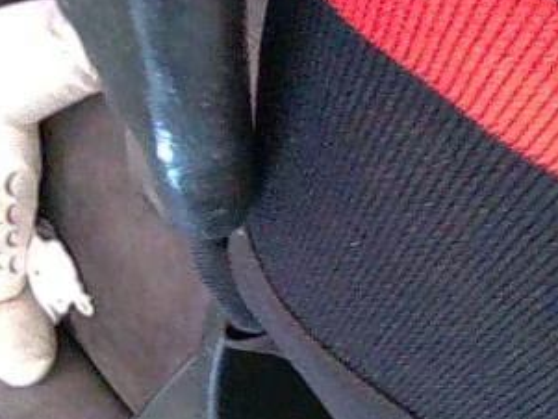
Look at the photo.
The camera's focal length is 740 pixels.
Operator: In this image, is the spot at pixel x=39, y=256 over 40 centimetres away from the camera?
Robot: yep
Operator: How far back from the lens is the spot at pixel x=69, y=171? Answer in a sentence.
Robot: It's 71.4 centimetres away.
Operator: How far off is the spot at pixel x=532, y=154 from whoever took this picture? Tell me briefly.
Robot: 6.4 centimetres from the camera.
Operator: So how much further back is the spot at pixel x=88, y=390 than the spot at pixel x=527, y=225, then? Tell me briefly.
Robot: 82.1 centimetres.
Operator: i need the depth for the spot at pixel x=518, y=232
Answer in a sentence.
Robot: I'd say 6.9 centimetres.
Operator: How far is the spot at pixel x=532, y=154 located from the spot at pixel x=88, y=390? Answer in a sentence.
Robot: That's roughly 89.2 centimetres.
